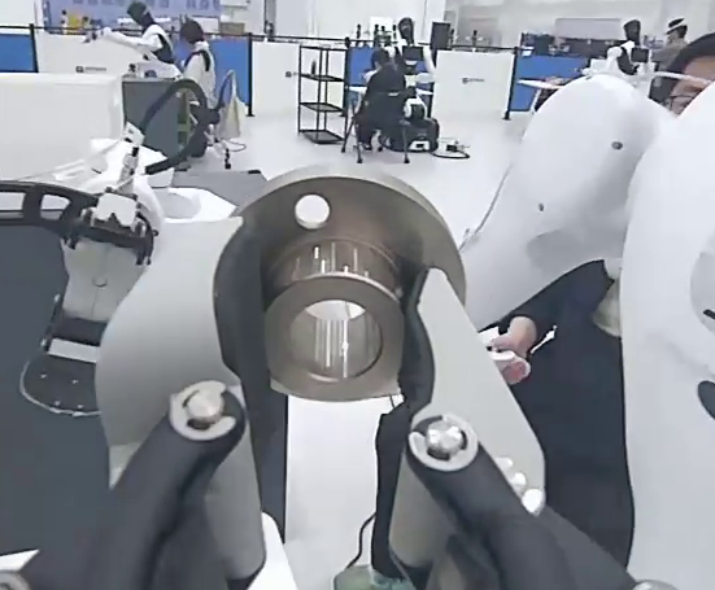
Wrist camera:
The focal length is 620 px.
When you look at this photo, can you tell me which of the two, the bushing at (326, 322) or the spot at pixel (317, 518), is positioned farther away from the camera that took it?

The spot at pixel (317, 518).

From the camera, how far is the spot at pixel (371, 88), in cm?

593.8 centimetres.

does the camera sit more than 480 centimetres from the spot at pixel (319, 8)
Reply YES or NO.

YES.

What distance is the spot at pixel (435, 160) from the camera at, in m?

6.066 metres.

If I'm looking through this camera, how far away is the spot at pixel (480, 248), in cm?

55.2 centimetres.

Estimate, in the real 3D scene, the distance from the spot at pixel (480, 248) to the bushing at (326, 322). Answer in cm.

43.3 centimetres.

